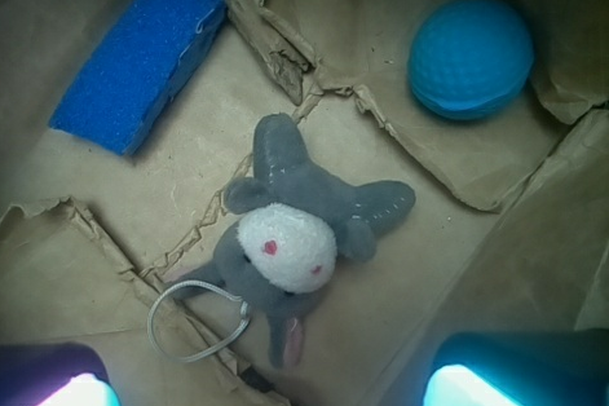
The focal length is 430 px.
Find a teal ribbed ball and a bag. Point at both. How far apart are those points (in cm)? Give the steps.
Teal ribbed ball: pixel (468, 58), depth ≈ 12.9 cm
Bag: pixel (419, 282), depth ≈ 16.3 cm
Offset in the image plane ≈ 7.4 cm
Depth offset = 16.3 − 12.9 = 3.4 cm
Total distance = √(offset in the image plane² + depth offset²) = √(7.4² + 3.4²) = 8.1 cm
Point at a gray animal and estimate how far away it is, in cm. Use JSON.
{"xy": [296, 235], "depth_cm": 12.5}
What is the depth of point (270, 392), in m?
0.149
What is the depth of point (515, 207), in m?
0.154
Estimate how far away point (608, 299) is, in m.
0.091
